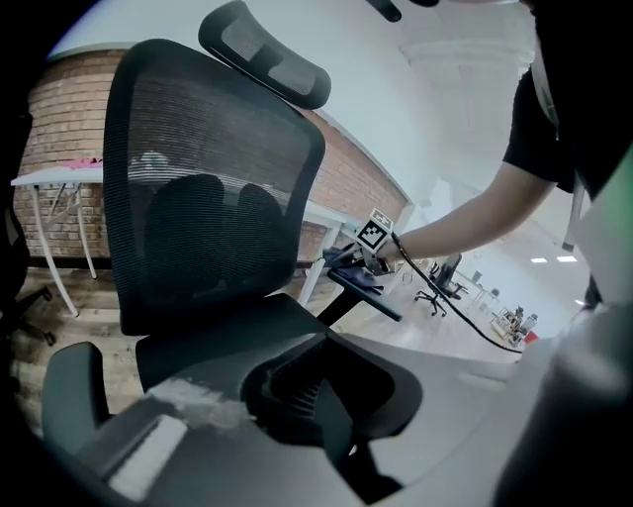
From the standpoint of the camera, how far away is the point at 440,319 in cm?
202.5

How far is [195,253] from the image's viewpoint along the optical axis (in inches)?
9.08

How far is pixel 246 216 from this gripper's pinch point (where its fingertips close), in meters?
0.292

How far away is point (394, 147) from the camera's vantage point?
1.316 m

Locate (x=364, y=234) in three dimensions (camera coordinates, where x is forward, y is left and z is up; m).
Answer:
(0.334, -0.099, 0.064)

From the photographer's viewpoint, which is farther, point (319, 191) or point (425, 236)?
point (319, 191)

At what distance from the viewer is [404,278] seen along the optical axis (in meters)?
2.924

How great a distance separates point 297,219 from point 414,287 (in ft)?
10.489

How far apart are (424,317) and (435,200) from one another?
216.9 cm

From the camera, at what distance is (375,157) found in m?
1.280

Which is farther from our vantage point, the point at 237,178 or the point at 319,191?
the point at 319,191

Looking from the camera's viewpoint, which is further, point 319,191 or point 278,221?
point 319,191

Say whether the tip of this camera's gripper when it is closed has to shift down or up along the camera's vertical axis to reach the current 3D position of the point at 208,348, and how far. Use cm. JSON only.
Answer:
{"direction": "down", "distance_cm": 14.2}

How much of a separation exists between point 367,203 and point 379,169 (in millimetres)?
441

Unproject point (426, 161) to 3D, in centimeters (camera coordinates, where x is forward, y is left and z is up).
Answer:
(182.1, -167.3, 159.5)

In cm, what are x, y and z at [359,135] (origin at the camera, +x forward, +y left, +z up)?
(104.0, -32.6, 109.6)

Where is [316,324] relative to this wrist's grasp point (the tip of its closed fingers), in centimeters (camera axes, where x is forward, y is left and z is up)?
(35.0, 2.7, -14.9)

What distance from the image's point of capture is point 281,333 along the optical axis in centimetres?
38.6

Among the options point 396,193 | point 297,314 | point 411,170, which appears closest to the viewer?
point 297,314

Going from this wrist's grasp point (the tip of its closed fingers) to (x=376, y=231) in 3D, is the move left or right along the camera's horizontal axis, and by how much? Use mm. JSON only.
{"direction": "right", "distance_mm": 116}

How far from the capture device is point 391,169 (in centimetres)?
149.4

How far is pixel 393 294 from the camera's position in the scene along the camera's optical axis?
2.131 m

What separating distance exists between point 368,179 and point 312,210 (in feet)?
4.108

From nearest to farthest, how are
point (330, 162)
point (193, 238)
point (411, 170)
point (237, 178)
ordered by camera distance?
point (193, 238) → point (237, 178) → point (330, 162) → point (411, 170)

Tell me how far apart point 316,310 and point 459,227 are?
1.169 metres

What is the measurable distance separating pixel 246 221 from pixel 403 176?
2.134 meters

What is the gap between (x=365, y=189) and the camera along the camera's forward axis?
1.625 m
